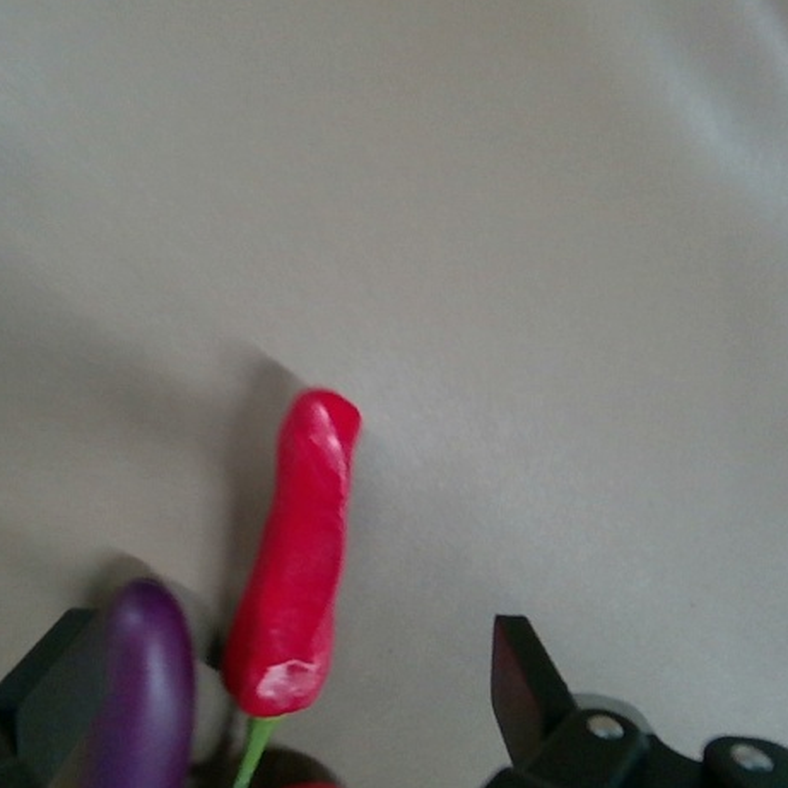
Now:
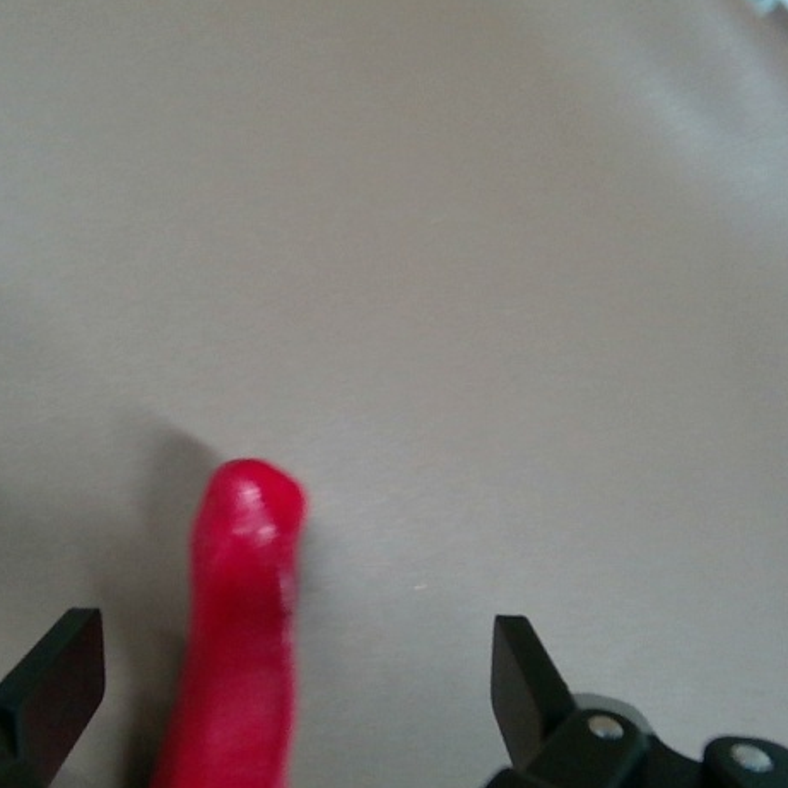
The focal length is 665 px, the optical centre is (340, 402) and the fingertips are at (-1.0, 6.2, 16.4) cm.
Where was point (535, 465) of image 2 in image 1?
[548, 401]
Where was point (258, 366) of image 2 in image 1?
[332, 313]
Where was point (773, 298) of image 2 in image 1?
[773, 270]
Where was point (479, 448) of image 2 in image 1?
[503, 385]
